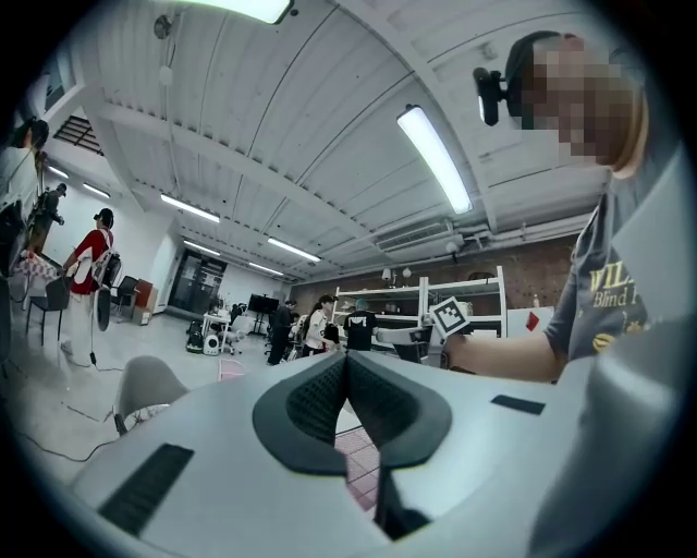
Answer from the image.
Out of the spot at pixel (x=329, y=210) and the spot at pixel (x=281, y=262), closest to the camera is the spot at pixel (x=329, y=210).
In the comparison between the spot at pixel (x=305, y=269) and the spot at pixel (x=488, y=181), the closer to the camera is the spot at pixel (x=488, y=181).
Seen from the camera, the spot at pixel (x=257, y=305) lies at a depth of 17.7 ft.
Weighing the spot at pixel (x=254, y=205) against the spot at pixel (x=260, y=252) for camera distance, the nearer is the spot at pixel (x=254, y=205).
